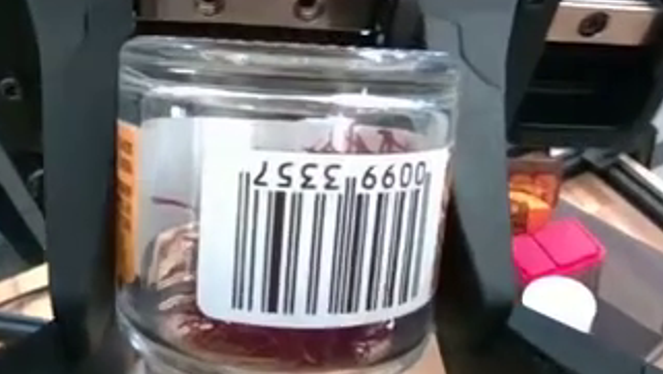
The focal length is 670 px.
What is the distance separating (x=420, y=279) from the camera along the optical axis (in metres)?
0.084

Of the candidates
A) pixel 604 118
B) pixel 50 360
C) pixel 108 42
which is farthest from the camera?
pixel 604 118

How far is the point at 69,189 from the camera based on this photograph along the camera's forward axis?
8.3 centimetres

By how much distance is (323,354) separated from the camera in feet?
0.250

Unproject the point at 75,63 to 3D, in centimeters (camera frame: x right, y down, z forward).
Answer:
(-3.6, -1.7, 9.1)

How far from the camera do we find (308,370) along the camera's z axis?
0.076 metres

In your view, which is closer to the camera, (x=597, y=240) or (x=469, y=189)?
(x=469, y=189)

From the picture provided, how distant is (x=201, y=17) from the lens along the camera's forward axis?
13.3 cm

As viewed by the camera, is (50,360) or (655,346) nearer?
(50,360)

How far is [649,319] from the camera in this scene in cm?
50.9

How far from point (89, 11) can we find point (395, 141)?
0.170ft

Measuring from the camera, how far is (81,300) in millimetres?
79

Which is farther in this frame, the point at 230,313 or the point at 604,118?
the point at 604,118

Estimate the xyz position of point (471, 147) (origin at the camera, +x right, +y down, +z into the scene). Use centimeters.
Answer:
(1.9, -0.5, 9.6)

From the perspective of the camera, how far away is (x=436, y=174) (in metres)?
0.083

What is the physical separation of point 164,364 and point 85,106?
0.118ft

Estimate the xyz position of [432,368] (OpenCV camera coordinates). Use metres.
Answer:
(0.084, 0.155, 0.587)

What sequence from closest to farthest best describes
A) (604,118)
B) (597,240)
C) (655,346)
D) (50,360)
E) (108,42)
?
(50,360)
(108,42)
(604,118)
(655,346)
(597,240)

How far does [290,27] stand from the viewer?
5.52 inches

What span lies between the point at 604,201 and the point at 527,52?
23.78 inches

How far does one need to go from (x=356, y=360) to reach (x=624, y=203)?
0.667m

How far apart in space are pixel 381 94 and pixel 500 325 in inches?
1.43
